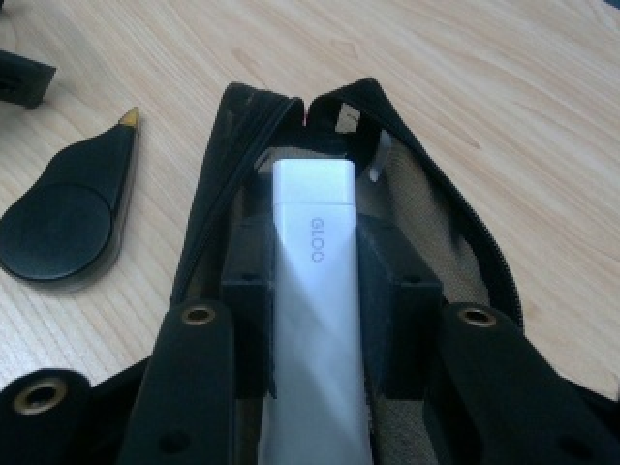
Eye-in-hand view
Operator: Estimate the camera's range to the point at (x=522, y=150). Reply in plain English.
Robot: Measured from the camera, the point at (x=522, y=150) is 24.5 cm away.
Operator: Which one is closer up, the point at (x=396, y=384) or the point at (x=84, y=51)? Reply in plain English.
Robot: Comparing the point at (x=396, y=384) and the point at (x=84, y=51), the smaller distance from the camera belongs to the point at (x=396, y=384).
Operator: camera to the point at (x=78, y=107) distance pls
Reply in plain English.
Robot: The distance from the camera to the point at (x=78, y=107) is 21.7 cm.
